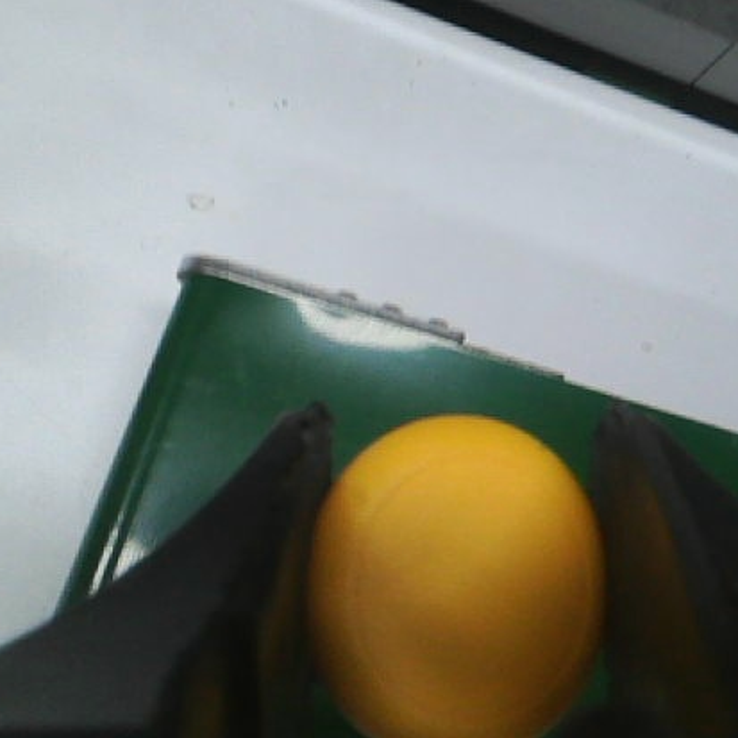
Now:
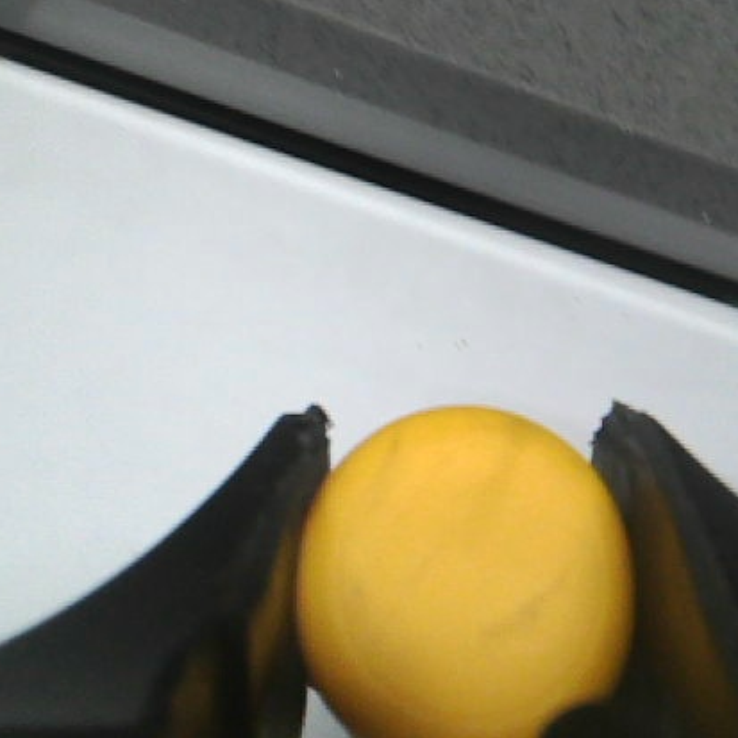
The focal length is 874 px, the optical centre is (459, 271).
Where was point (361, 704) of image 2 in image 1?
moved
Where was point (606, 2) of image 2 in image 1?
out of view
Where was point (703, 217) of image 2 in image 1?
out of view
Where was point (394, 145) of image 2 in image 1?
out of view
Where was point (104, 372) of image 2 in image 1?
out of view
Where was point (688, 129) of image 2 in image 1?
out of view
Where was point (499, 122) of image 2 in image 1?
out of view
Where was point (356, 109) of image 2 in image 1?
out of view
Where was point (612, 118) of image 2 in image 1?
out of view
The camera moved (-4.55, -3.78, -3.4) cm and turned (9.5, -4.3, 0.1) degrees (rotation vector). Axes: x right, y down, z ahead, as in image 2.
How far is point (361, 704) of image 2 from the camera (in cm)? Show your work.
Same point in image 1: it moved, so can't triangulate
Depth ≈ 9.3 cm
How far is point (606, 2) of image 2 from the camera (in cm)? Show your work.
Same point in image 1: out of view, so can't triangulate
Depth ≈ 37.0 cm
